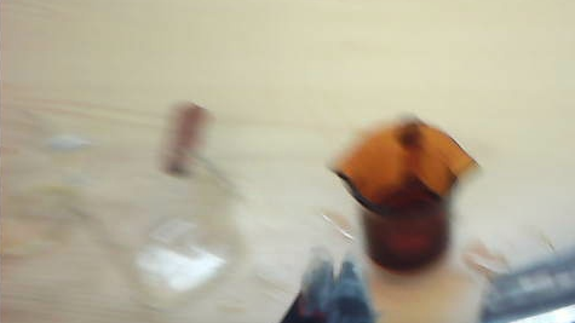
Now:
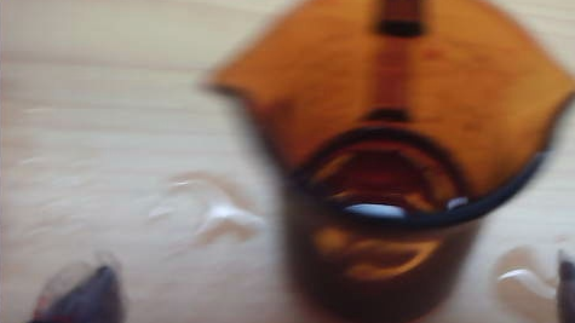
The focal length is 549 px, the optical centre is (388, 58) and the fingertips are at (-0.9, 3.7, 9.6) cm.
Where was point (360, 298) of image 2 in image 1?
[398, 259]
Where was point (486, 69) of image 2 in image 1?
[439, 156]
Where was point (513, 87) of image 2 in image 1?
[449, 161]
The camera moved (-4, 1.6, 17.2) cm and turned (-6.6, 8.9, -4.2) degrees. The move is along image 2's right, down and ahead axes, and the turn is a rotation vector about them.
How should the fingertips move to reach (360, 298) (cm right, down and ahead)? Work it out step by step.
Match in image 1: (398, 259)
Lens distortion: small
Corrected for the turn = (398, 259) rotated by (6.6, -8.9, 4.2) degrees = (301, 189)
Disparity in y = 189 - 298 = -109 px
Pixels from centre = 189 - 58 = 131 px
Depth = (focal length · move down - pixels from centre · move ahead) / disparity = (549 · 1.6 - 131 · 17.2) / (-109) = (878.4 - 2253.2) / (-109) = -1374.8 / (-109) = 12.6 cm
Right of the camera = (x - centre x) · depth / focal length = (360 - 388) · 12.6 / 549 = -0.6 cm
Down from the camera = (y - centre y) · depth / focal length = (298 - 58) · 12.6 / 549 = 5.5 cm
Offset = (right, down, depth) - fingertips = (-0.6, 5.5, 12.6) - (-0.9, 3.7, 9.6) = (0.3, 1.8, 3.0) cm
Between the fingers? no
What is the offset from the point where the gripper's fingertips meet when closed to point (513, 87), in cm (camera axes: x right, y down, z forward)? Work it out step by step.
Match in image 1: (449, 161)
Lens distortion: small
Corrected for the turn = (449, 161) rotated by (6.6, -8.9, 4.2) degrees = (358, 97)
Disparity in x = 358 - 513 = -155 px
Pixels from centre = 358 - 388 = -30 px
Depth = (focal length · move right - pixels from centre · move ahead) / disparity = (549 · (-4) - (-30) · 17.2) / (-155) = (-2196 - (-516)) / (-155) = -1680 / (-155) = 10.8 cm
Right of the camera = (x - centre x) · depth / focal length = (513 - 388) · 10.8 / 549 = 2.5 cm
Down from the camera = (y - centre y) · depth / focal length = (87 - 58) · 10.8 / 549 = 0.6 cm
Offset = (right, down, depth) - fingertips = (2.5, 0.6, 10.8) - (-0.9, 3.7, 9.6) = (3.4, -3.1, 1.2) cm
Between the fingers? no
